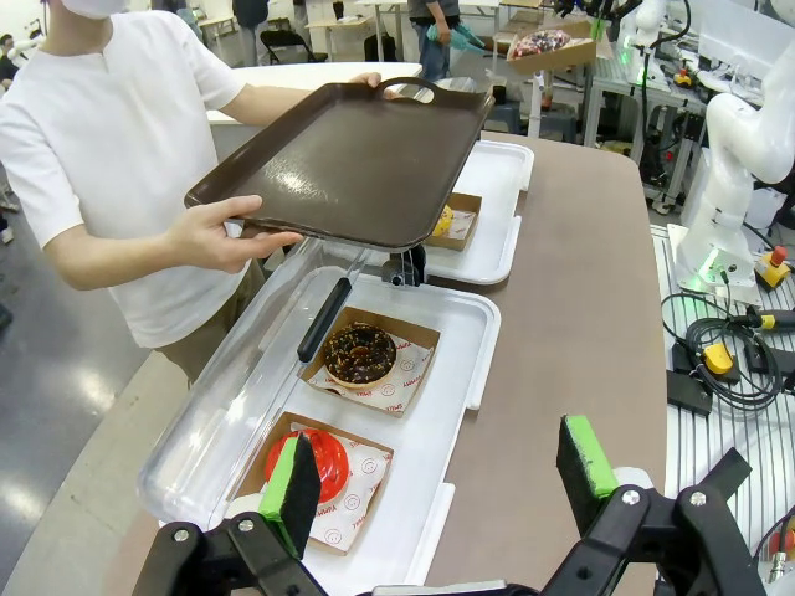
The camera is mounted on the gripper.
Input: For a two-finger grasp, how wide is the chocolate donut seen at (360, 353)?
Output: Somewhere near 91 mm.
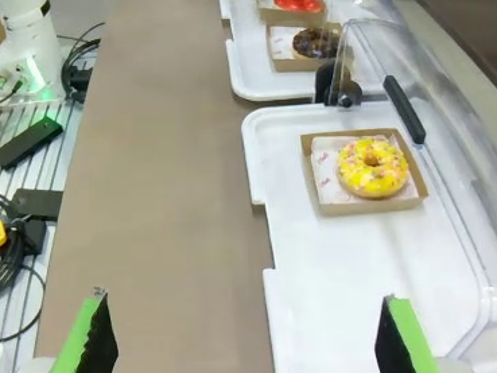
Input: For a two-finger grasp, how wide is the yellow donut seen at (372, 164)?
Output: Somewhere near 91 mm.
